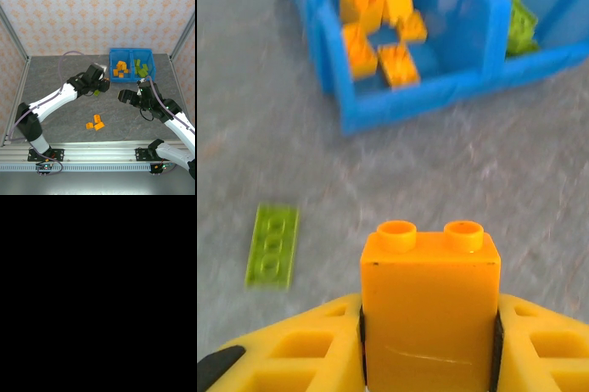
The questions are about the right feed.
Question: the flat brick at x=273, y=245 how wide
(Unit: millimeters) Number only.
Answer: 34

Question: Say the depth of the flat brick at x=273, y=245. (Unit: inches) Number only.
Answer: 10

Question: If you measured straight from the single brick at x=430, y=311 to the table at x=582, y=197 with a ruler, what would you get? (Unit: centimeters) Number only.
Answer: 36

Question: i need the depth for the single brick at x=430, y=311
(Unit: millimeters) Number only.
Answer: 75

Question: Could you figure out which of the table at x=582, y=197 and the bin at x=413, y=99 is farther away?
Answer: table

